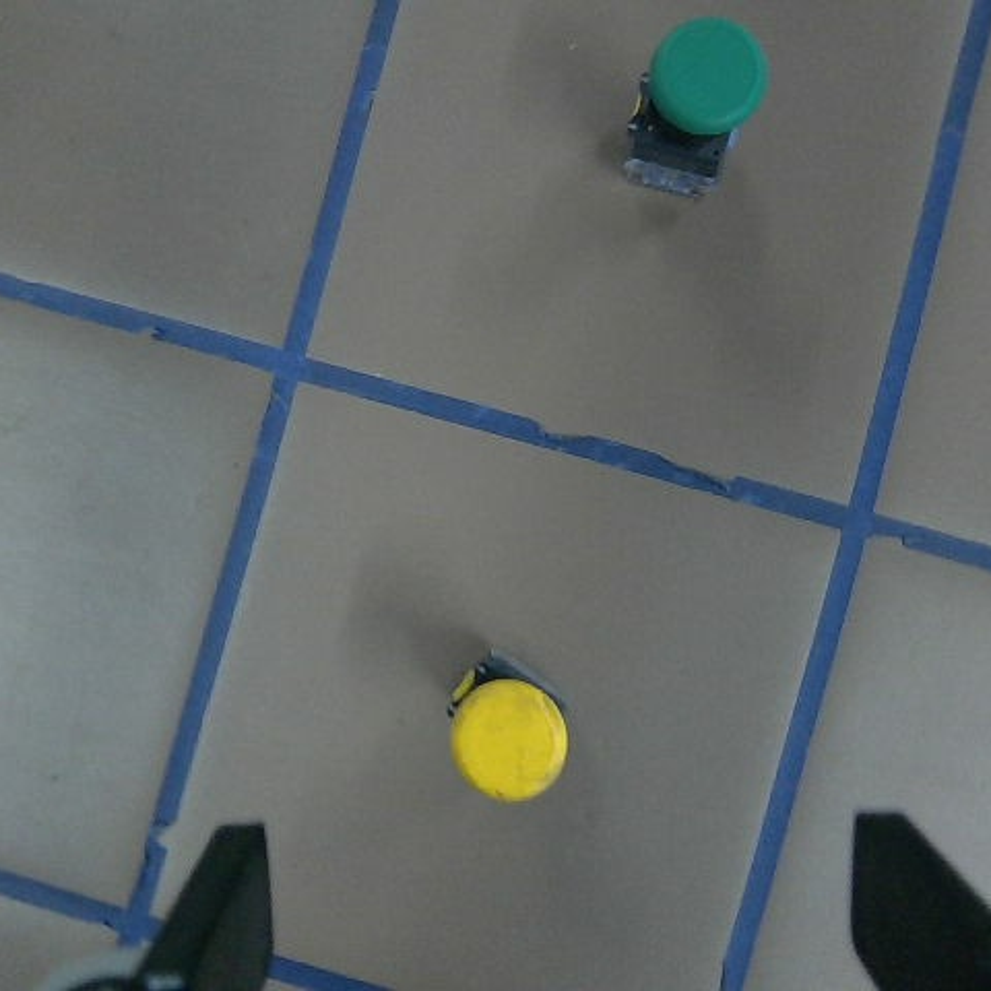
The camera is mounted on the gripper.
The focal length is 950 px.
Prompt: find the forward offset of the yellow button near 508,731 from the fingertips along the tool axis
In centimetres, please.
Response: 15

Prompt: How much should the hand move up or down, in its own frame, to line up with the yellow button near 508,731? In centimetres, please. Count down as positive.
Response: 3

